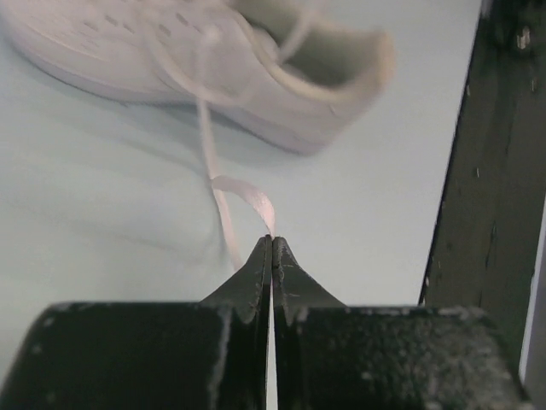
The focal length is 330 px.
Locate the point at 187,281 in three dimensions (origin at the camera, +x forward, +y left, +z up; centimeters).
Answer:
(27.4, 7.3, -6.1)

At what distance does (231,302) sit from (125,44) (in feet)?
0.690

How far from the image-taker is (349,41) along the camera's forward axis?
0.227m

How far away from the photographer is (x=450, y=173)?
0.344 meters

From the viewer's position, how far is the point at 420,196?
0.334 metres

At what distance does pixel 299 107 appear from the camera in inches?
8.86

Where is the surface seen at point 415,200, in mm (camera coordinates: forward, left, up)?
(333, -140, 7)

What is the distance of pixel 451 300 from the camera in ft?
1.066

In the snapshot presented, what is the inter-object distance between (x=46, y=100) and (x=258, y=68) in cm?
18.6

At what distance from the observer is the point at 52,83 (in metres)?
0.269

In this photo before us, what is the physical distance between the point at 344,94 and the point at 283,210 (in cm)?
12.0

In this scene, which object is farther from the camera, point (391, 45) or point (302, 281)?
point (391, 45)

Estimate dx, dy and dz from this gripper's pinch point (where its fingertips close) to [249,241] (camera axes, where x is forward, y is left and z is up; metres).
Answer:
(0.140, 0.021, -0.011)

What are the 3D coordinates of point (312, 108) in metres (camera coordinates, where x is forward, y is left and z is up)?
(0.225, -0.025, 0.067)

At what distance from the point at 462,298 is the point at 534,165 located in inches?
6.86

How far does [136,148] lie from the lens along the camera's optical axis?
0.911 feet

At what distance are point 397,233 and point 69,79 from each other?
31.4 centimetres

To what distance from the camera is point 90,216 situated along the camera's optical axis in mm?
264

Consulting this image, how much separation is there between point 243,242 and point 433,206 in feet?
0.645

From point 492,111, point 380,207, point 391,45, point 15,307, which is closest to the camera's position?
point 391,45

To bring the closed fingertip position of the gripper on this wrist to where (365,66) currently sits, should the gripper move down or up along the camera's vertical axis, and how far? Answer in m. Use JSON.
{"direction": "up", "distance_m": 0.110}

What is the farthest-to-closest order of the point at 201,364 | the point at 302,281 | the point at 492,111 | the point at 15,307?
the point at 492,111, the point at 15,307, the point at 302,281, the point at 201,364

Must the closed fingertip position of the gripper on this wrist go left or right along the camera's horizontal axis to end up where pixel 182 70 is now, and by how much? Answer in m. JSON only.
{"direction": "left", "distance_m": 0.061}

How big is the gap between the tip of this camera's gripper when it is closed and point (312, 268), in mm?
159

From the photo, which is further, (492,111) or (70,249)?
(492,111)

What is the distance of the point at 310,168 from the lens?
0.311 meters
